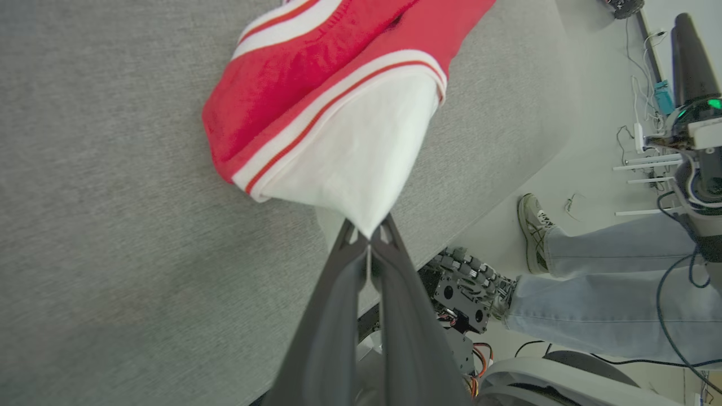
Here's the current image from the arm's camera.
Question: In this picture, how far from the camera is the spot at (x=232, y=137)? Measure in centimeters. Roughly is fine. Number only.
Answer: 13

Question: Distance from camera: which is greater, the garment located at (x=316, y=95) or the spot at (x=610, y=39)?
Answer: spot at (x=610, y=39)

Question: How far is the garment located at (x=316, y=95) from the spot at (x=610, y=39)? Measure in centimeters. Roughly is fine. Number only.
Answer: 258

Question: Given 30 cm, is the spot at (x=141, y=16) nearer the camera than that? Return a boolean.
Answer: True

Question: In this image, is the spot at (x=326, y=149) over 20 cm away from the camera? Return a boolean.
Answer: False

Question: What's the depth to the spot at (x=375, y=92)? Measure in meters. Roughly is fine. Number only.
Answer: 0.12

